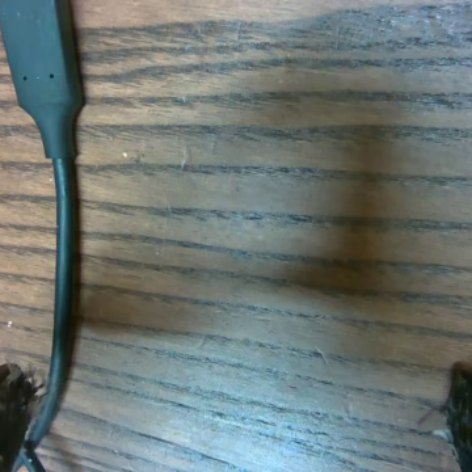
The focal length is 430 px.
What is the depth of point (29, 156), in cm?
10.6
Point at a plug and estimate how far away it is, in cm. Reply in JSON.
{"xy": [49, 21], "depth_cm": 9.1}
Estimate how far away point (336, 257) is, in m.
0.096
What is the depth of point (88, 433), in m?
0.119
